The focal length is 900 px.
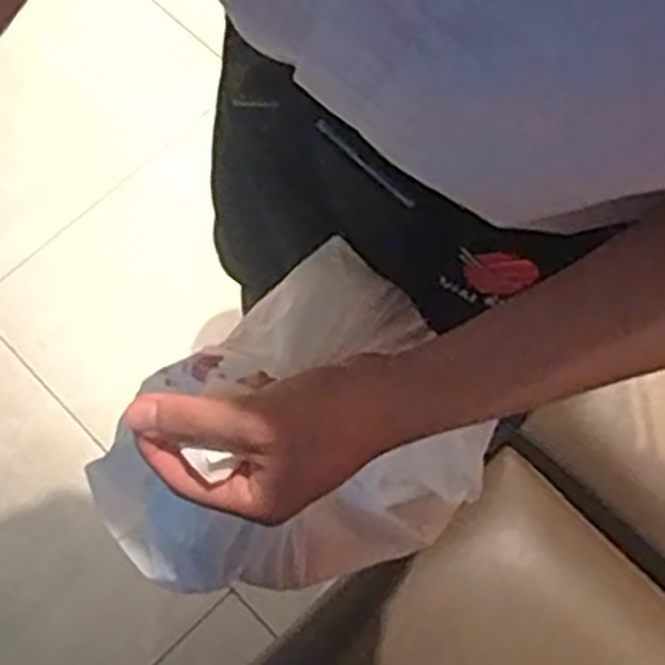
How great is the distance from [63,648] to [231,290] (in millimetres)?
587

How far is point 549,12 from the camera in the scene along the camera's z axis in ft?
0.974

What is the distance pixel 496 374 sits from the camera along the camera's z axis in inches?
15.89

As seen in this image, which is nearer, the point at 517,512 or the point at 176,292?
the point at 517,512

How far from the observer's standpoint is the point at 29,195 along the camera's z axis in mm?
1451

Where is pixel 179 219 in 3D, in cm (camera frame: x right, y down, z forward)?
(-25.1, -18.4, 146.2)

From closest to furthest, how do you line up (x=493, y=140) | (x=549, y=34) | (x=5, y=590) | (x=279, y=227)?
(x=549, y=34) < (x=493, y=140) < (x=279, y=227) < (x=5, y=590)

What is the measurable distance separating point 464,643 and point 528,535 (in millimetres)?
113

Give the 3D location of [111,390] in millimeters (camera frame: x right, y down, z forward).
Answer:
(-341, 90, 1365)

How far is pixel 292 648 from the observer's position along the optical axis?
786 millimetres

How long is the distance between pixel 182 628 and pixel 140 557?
0.673 meters

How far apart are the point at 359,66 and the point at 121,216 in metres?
1.165

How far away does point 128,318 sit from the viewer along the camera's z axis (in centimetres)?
141.5

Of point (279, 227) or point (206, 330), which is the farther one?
point (206, 330)

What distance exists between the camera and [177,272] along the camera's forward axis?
4.711 ft

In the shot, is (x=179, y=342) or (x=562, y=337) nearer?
(x=562, y=337)

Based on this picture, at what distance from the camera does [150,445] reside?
16.77 inches

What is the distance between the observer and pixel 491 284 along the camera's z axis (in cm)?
55.3

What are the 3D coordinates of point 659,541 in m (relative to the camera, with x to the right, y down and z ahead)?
(0.288, 0.187, 0.837)

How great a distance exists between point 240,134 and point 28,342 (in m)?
0.769

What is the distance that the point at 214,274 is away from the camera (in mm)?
1432

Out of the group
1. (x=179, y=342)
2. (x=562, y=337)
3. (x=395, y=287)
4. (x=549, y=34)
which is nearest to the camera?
(x=549, y=34)

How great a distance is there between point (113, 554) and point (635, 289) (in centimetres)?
103.1
